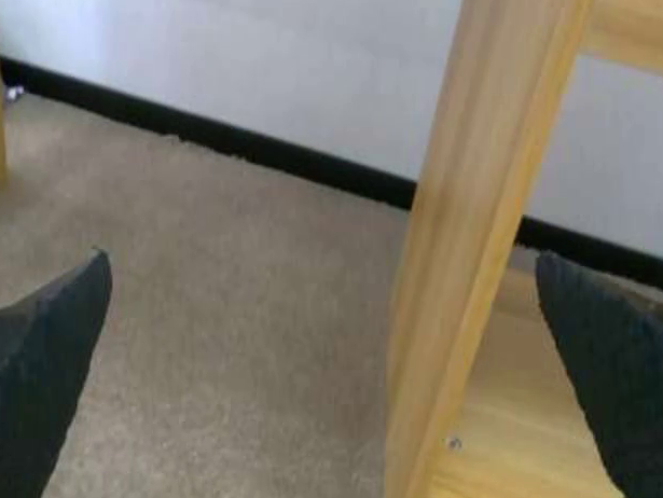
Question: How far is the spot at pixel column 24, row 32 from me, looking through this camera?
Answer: 43.2 in from the camera.

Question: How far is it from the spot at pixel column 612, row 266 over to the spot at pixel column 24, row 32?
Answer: Best guess: 50.7 in.

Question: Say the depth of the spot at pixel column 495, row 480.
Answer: 22.6 in, roughly.

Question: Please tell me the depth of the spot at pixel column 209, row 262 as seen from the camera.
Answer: Looks like 34.5 in.

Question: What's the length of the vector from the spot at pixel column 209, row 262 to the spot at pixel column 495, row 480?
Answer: I'd say 20.3 in.

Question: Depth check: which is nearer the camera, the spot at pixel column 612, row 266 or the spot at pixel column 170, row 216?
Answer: Pretty sure it's the spot at pixel column 170, row 216.

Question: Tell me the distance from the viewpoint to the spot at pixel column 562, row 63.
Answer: I'd estimate 13.9 in.

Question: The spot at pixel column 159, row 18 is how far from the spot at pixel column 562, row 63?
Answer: They're about 35.1 in apart.

